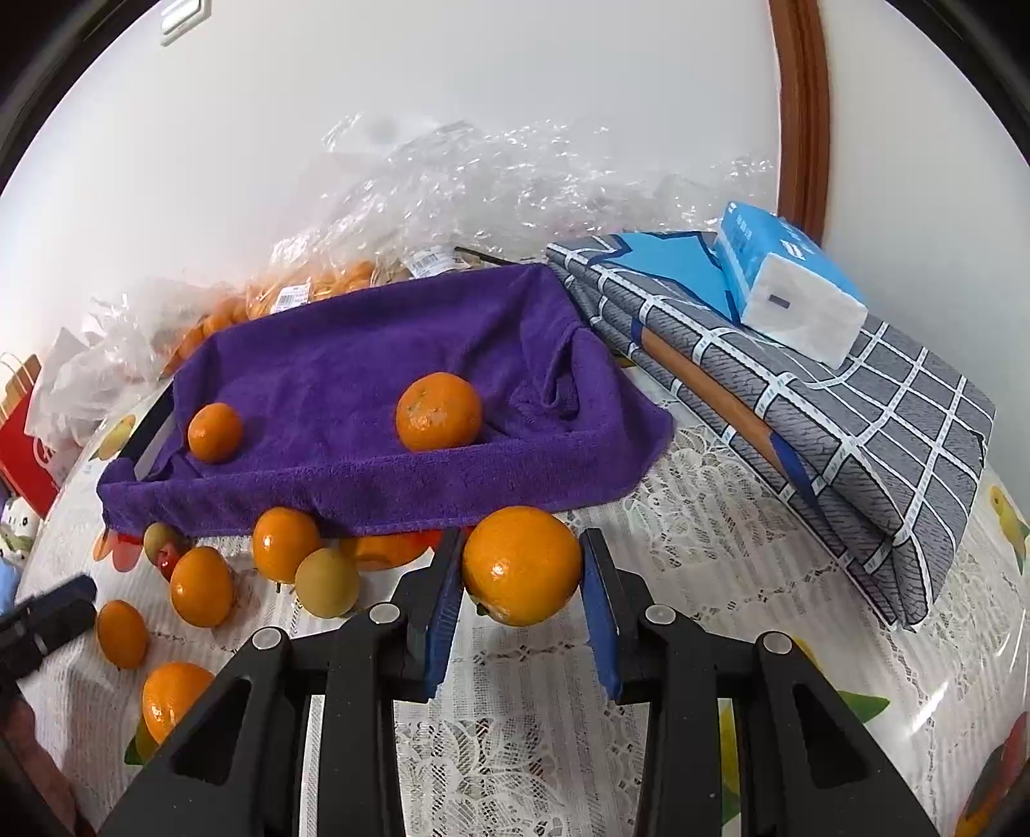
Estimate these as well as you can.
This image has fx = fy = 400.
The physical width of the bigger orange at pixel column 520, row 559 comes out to 1.2 inches.
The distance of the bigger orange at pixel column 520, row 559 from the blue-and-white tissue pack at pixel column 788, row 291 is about 8.7 inches.
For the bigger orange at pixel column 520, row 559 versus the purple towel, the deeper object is the purple towel.
